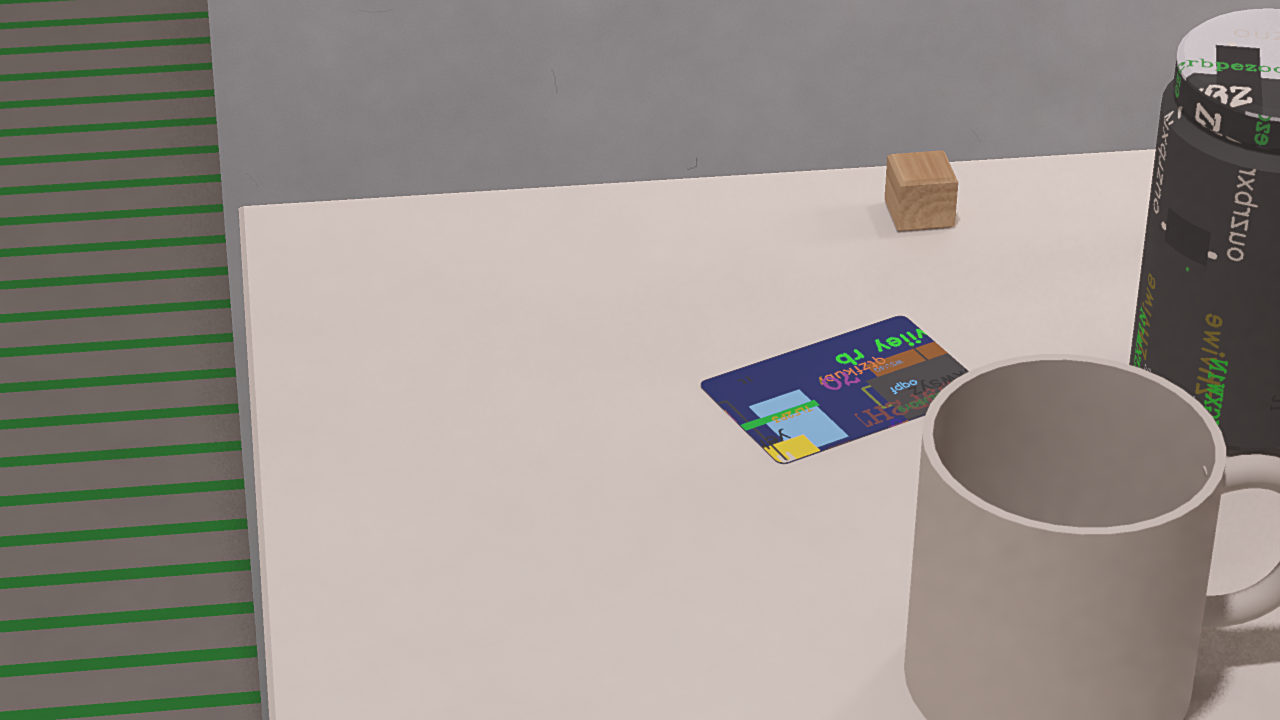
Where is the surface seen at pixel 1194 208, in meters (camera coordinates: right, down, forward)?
(0.178, -0.049, 1.014)

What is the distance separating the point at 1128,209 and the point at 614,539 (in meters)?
0.279

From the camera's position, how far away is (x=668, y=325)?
44.03 inches

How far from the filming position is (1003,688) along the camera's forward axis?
0.918m

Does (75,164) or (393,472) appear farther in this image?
(75,164)

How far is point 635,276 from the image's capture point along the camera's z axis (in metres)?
1.144

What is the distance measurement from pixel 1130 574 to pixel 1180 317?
0.171 metres

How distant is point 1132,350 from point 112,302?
1500 mm

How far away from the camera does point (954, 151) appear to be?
163.6 centimetres

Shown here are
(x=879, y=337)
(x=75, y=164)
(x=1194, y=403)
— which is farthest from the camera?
(x=75, y=164)

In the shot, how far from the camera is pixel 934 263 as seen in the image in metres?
1.153

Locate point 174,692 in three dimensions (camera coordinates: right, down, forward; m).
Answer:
(-0.308, 0.220, 2.087)

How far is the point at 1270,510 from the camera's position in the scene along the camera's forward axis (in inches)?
40.74

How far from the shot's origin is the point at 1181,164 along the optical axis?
1013 millimetres

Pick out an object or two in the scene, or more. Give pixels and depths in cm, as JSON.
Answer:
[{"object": "block", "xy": [921, 190], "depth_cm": 116.0}]

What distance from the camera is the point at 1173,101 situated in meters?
1.021

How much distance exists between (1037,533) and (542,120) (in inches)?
29.40

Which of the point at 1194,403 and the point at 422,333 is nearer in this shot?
the point at 1194,403
